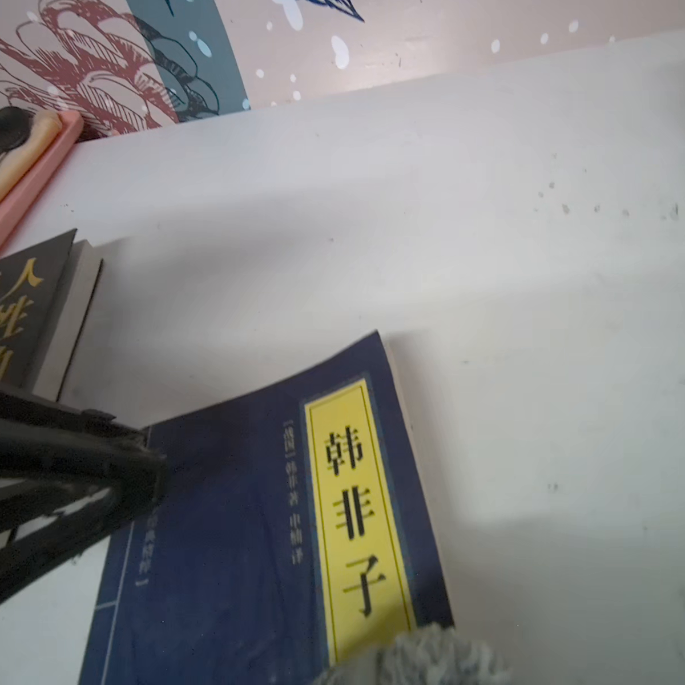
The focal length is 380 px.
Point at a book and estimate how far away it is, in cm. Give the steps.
Location: (277, 569)
Edges: (94, 610), (418, 476)
Size in pixels = √((418 - 94)² + (610 - 476)²) = 351 px
True size ≈ 11.2 cm
Depth = focal length · true size / size in pixels = 380 · 11.2 / 351 = 12.1 cm
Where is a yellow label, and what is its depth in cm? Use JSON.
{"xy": [365, 581], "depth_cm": 10.1}
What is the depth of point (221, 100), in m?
0.38
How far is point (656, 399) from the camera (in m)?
0.13
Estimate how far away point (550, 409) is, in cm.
13.8
